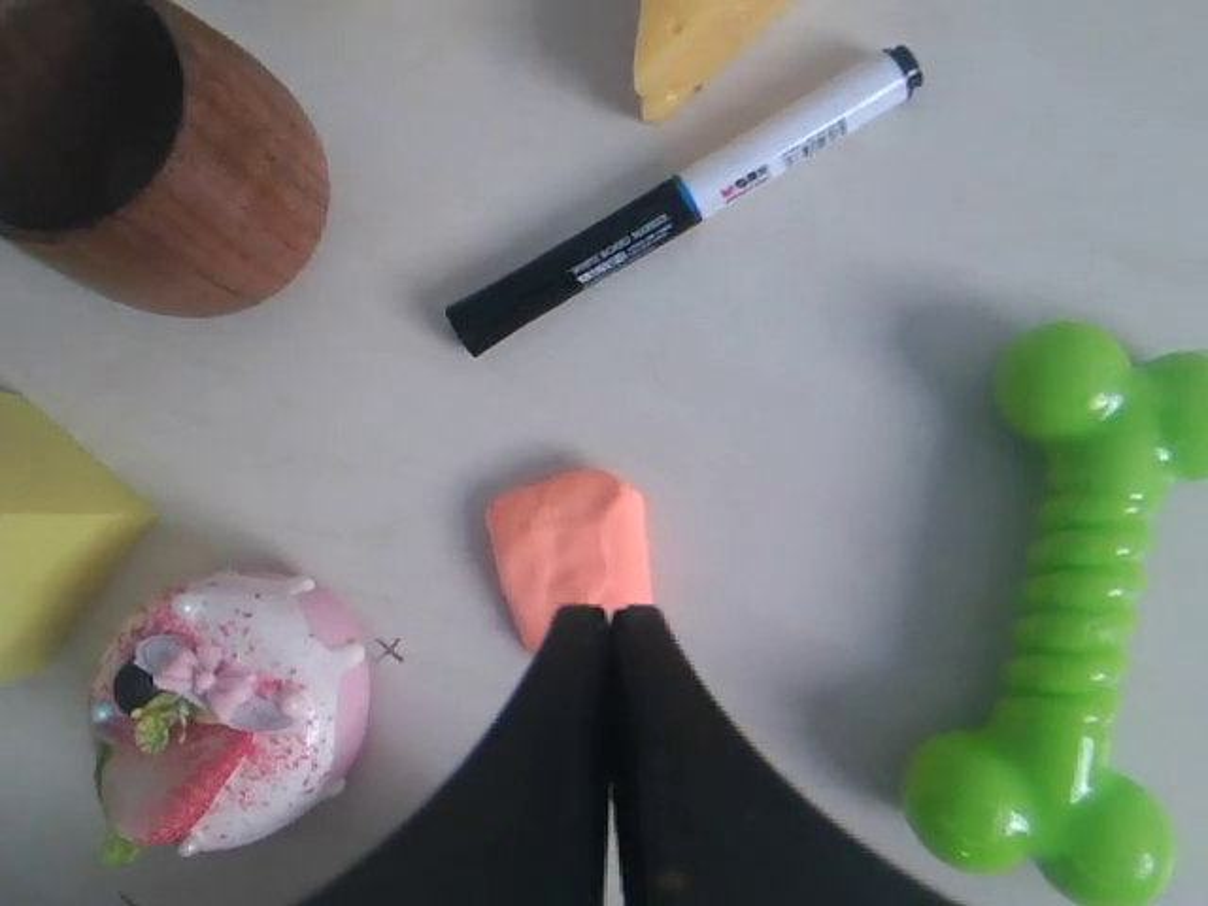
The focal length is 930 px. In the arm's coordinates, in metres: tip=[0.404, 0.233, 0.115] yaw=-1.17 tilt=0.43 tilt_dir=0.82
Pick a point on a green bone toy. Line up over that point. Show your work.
Green bone toy: pixel (1022, 788)
Going straight down, the gripper lands at: (689, 554)
Gap right in the picture ~ 0.078 m
Gap up in the picture ~ -0.046 m
Picture right, in the arm's axes = (cos(yaw), sin(yaw)) = (cos(-1.17), sin(-1.17)) = (0.390, -0.921)
Picture up, in the arm's axes = (-sin(yaw), cos(yaw)) = (0.921, 0.390)
Move = gap right * picture right + gap up * picture up = 0.078 * (0.390, -0.921) + (-0.046) * (0.921, 0.390) = (-0.012, -0.090) m
Goal = tip + move = (0.404, 0.233) + (-0.012, -0.090) = (0.392, 0.143) m
Length of the move = sqrt((-0.012)**2 + (-0.090)**2) = 0.091 m
Already lined up (within 0.02 m)? 0.091 >= 0.02, so no
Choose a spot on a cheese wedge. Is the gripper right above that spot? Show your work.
Cheese wedge: pixel (689, 38)
Going straight down, the gripper lands at: (689, 554)
Gap right in the picture ~ -0.001 m
Gap up in the picture ~ 0.138 m
Picture right, in the arm's axes = (cos(yaw), sin(yaw)) = (cos(-1.17), sin(-1.17)) = (0.390, -0.921)
Picture up, in the arm's axes = (-sin(yaw), cos(yaw)) = (0.921, 0.390)
Move = gap right * picture right + gap up * picture up = -0.001 * (0.390, -0.921) + 0.138 * (0.921, 0.390) = (0.127, 0.055) m
Goal = tip + move = (0.404, 0.233) + (0.127, 0.055) = (0.531, 0.288) m
Length of the move = sqrt(0.127**2 + 0.055**2) = 0.138 m
Lined up (within 0.02 m)? 0.138 >= 0.02, so no
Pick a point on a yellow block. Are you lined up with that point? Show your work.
Yellow block: pixel (72, 520)
Going straight down, the gripper lands at: (689, 554)
Gap right in the picture ~ -0.162 m
Gap up in the picture ~ 0.008 m
Picture right, in the arm's axes = (cos(yaw), sin(yaw)) = (cos(-1.17), sin(-1.17)) = (0.390, -0.921)
Picture up, in the arm's axes = (-sin(yaw), cos(yaw)) = (0.921, 0.390)
Move = gap right * picture right + gap up * picture up = -0.162 * (0.390, -0.921) + 0.008 * (0.921, 0.390) = (-0.056, 0.152) m
Goal = tip + move = (0.404, 0.233) + (-0.056, 0.152) = (0.348, 0.385) m
Length of the move = sqrt((-0.056)**2 + 0.152**2) = 0.162 m
Lined up (within 0.02 m)? 0.162 >= 0.02, so no
